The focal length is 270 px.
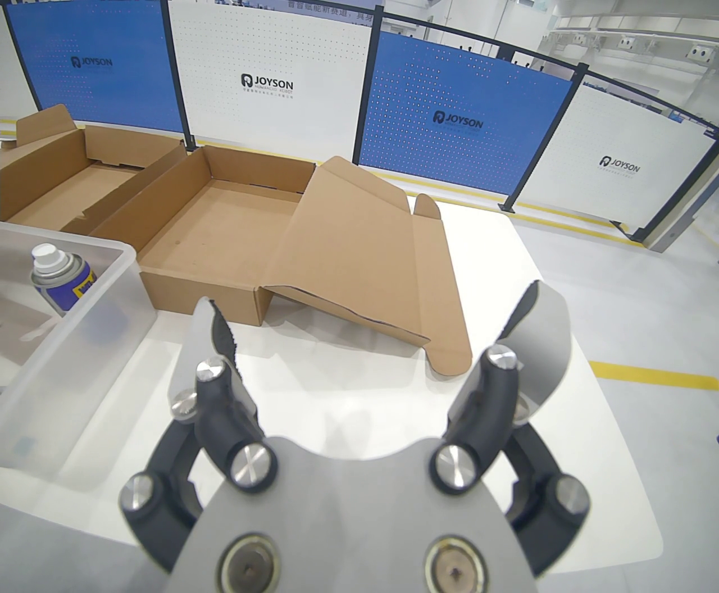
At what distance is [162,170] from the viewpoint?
438 mm

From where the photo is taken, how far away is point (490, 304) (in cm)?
40.5

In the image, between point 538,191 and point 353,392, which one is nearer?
point 353,392

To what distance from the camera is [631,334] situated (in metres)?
1.557

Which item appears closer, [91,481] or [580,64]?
[91,481]

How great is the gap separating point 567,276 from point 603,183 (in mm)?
1108

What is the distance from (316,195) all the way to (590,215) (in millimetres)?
3273

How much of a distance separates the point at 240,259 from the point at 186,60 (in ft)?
8.350

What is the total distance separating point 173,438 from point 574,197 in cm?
317.4

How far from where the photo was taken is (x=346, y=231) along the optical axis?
0.396m

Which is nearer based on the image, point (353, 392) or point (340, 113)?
point (353, 392)

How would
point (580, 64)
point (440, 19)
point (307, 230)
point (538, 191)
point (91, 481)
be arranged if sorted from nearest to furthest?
point (91, 481), point (307, 230), point (580, 64), point (440, 19), point (538, 191)

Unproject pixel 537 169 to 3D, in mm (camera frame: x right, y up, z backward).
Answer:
(1544, 993, -2233)

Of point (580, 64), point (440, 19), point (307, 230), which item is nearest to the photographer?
point (307, 230)

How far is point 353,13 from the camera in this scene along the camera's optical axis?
174.0cm

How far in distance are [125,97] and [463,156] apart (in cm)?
293.6

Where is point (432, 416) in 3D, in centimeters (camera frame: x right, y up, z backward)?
(7.9, -13.7, -28.0)

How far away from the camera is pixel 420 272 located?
0.421m

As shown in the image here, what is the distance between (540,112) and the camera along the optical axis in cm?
193.4

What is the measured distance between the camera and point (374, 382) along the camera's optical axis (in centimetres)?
29.6

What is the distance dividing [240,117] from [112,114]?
4.070 ft

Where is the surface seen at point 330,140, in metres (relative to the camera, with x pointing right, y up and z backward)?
(-0.235, 1.247, -2.275)

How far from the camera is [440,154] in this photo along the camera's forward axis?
2.268 meters
